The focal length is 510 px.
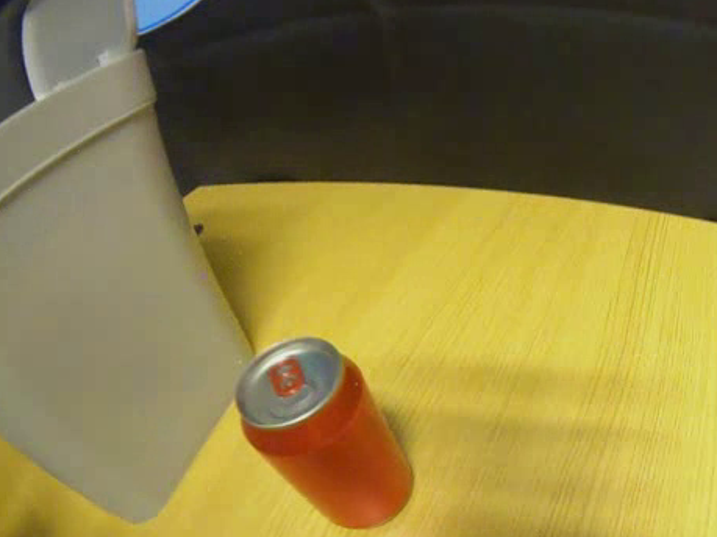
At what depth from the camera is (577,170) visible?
434mm

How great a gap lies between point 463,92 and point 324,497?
38.4cm

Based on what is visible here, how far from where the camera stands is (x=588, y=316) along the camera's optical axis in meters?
0.329

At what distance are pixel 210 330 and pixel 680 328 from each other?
33.2 cm

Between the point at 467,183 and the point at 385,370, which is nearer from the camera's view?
the point at 385,370

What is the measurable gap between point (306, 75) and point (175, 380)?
1.154 feet

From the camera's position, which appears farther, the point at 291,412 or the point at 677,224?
the point at 677,224

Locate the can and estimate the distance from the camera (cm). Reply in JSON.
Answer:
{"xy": [328, 436], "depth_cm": 19.2}

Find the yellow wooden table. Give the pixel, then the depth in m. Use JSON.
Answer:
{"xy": [683, 348], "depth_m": 0.278}

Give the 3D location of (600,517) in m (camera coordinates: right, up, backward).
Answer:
(0.118, -0.144, -0.201)

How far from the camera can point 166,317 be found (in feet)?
0.999

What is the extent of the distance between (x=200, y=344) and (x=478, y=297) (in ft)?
0.692

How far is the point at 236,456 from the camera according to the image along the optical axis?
0.316 metres

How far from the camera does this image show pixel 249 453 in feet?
1.034

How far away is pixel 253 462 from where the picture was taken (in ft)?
1.008

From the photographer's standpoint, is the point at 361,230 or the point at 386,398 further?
the point at 361,230

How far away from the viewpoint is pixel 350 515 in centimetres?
22.7

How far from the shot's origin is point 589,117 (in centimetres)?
38.4

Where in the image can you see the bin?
[57,284]

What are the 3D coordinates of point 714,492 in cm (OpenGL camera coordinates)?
(18.4, -13.2, -18.7)
